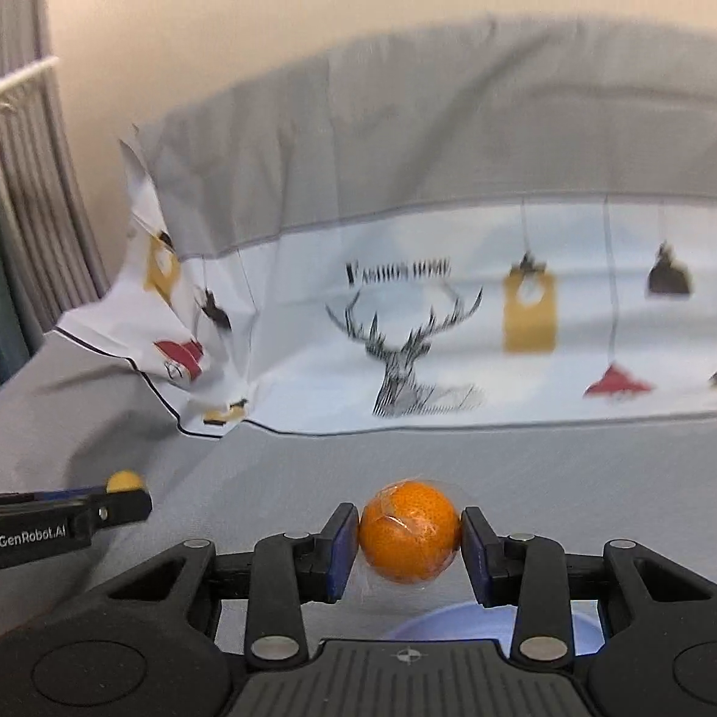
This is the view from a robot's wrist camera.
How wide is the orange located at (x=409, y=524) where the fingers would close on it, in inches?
Roughly 1.3 inches.

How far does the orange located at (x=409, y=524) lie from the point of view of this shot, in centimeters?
That's 13.3 centimeters.

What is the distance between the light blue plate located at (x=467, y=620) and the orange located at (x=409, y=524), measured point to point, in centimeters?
Best guess: 18.0 centimeters.

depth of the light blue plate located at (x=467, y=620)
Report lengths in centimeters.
27.5 centimeters, roughly.

